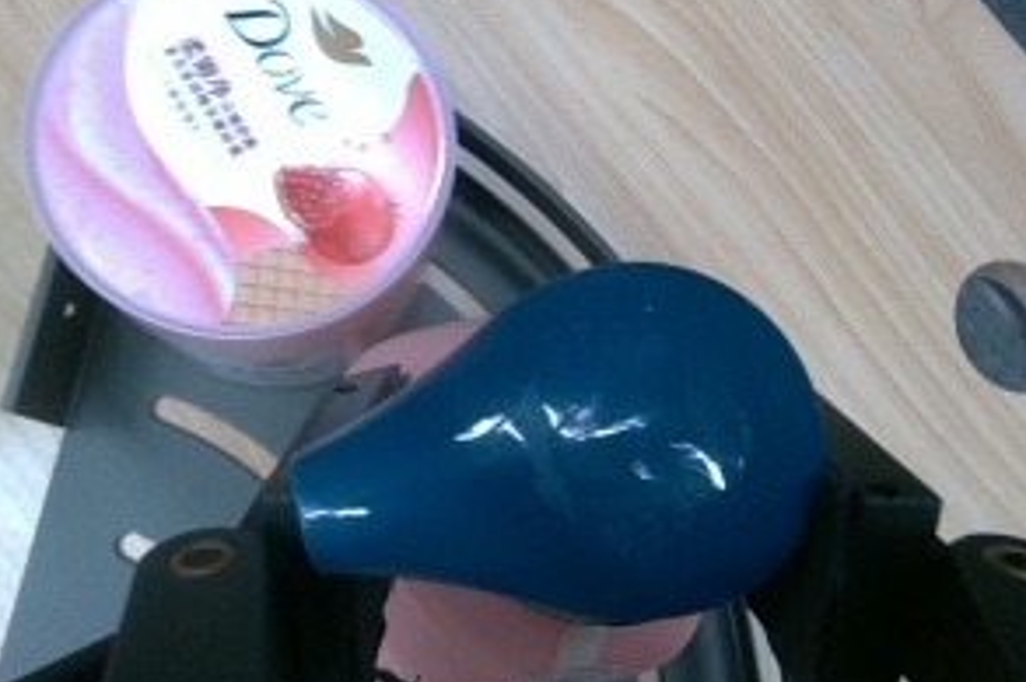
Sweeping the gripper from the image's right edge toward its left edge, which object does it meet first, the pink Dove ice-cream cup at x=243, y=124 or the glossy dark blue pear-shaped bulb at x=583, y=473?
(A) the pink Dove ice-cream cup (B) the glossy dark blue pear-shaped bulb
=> B
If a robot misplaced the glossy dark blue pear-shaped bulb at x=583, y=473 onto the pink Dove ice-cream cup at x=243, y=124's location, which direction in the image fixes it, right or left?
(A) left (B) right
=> B
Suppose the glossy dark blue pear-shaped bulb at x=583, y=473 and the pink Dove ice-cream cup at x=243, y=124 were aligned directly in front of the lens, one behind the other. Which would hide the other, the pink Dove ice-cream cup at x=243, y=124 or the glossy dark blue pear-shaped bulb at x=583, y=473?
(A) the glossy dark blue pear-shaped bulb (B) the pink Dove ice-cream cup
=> A
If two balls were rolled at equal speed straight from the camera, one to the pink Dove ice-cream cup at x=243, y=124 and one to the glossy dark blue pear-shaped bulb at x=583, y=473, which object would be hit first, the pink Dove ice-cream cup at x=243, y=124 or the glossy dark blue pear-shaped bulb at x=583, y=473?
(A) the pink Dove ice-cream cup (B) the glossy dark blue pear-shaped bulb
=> B
